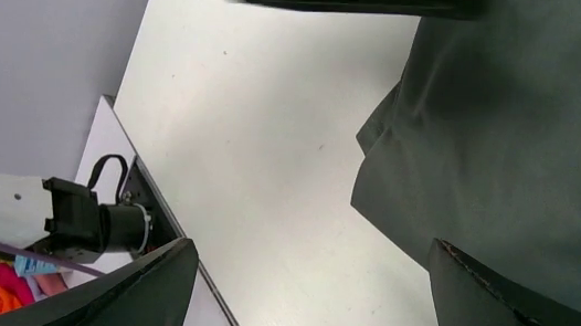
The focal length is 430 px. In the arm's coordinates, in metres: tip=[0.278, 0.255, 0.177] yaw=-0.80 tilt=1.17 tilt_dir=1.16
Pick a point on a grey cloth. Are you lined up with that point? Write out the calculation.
Grey cloth: at (523, 144)
Spot straight below the gripper: (496, 253)
Offset right in the picture: about 0.020 m
Offset up in the picture: about 0.066 m
Picture right, in the arm's axes = (cos(yaw), sin(yaw)) = (cos(-0.80), sin(-0.80)) = (0.697, -0.717)
Picture up, in the arm's axes = (-sin(yaw), cos(yaw)) = (0.717, 0.697)
Move = offset right * picture right + offset up * picture up = 0.020 * (0.697, -0.717) + 0.066 * (0.717, 0.697) = (0.061, 0.032) m
Target = tip + move = (0.278, 0.255) + (0.061, 0.032) = (0.339, 0.287) m
Distance to move = sqrt(0.061^2 + 0.032^2) = 0.069 m
Lined up (within 0.02 m)? 0.069 >= 0.02, so no
